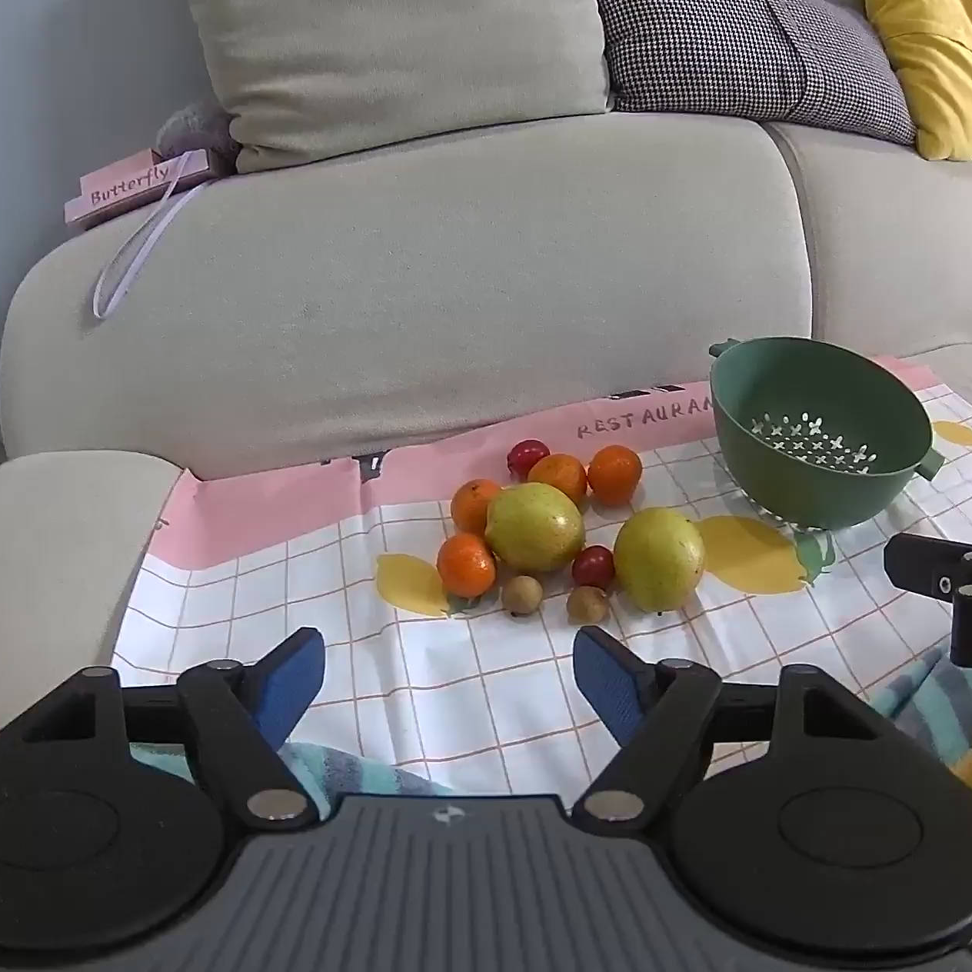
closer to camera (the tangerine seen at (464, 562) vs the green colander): The tangerine.
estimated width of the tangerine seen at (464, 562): 3.8 centimetres.
